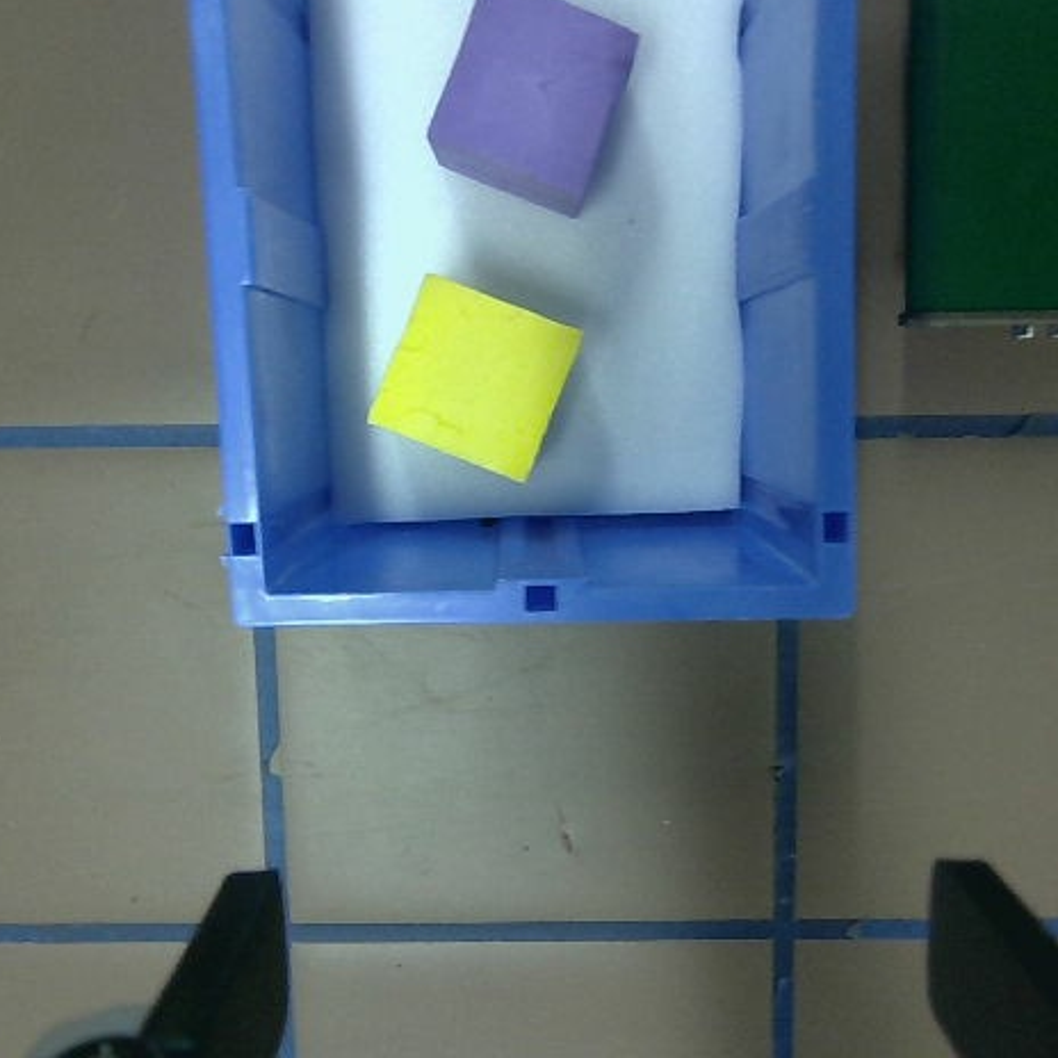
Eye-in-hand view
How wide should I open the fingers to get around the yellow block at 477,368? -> Around 5.9 centimeters
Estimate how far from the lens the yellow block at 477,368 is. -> Around 37.2 centimeters
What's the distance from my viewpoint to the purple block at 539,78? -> Around 35.8 centimeters
